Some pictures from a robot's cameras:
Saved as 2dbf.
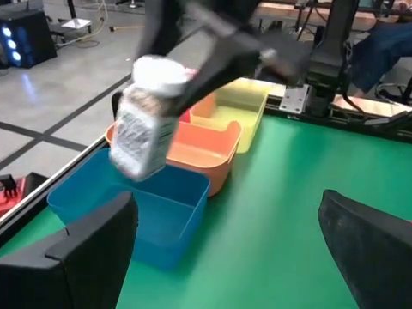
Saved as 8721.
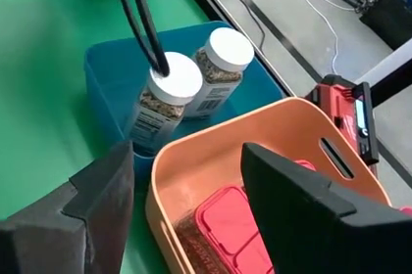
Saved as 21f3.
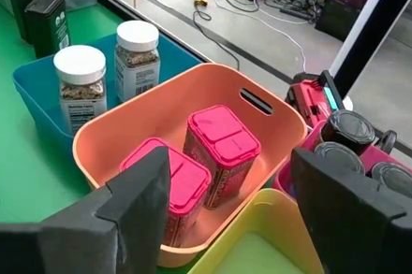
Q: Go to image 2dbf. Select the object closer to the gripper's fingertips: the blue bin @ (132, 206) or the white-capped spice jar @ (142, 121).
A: blue bin
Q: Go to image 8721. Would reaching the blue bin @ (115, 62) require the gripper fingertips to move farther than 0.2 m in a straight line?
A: Yes
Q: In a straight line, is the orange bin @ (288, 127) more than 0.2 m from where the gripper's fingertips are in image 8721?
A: Yes
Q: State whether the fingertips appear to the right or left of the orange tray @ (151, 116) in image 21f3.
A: right
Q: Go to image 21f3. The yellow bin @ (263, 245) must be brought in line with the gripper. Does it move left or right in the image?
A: left
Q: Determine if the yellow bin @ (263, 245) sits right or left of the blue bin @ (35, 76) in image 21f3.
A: right
